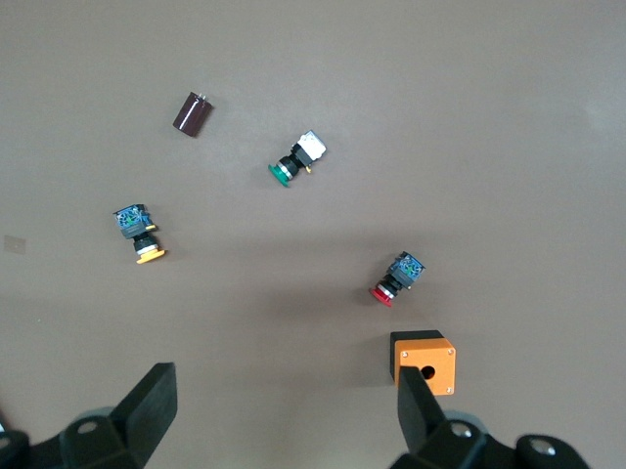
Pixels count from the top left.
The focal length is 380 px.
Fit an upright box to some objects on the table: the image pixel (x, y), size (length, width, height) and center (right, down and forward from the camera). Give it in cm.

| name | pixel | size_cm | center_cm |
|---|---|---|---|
| brown cylindrical capacitor | [191, 117] | [5.3, 3.1, 2.7] | [-15.9, -16.0, 50.5] |

